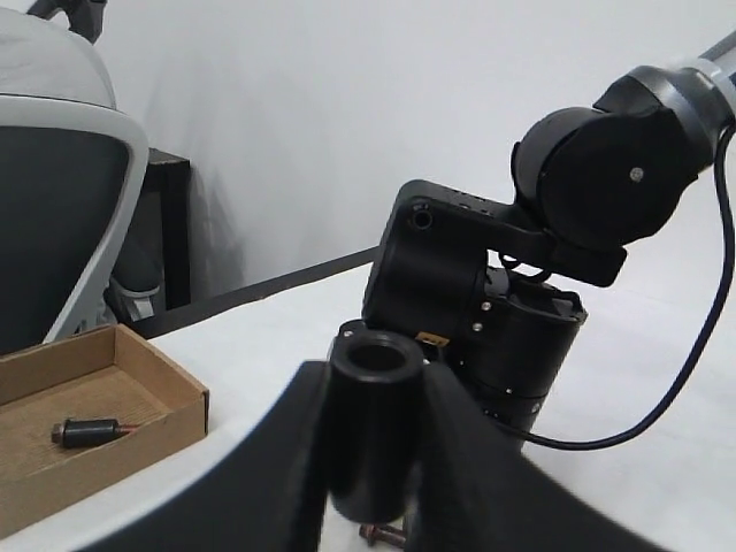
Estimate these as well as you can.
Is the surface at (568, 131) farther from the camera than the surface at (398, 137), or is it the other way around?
the surface at (398, 137)
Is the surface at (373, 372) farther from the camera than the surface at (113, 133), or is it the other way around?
the surface at (113, 133)
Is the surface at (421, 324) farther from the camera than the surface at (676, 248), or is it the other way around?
the surface at (676, 248)
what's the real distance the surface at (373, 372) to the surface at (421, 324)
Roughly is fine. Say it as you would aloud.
one hundred seventy-eight millimetres
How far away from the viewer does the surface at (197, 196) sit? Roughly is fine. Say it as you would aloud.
one thousand four hundred eighty-nine millimetres
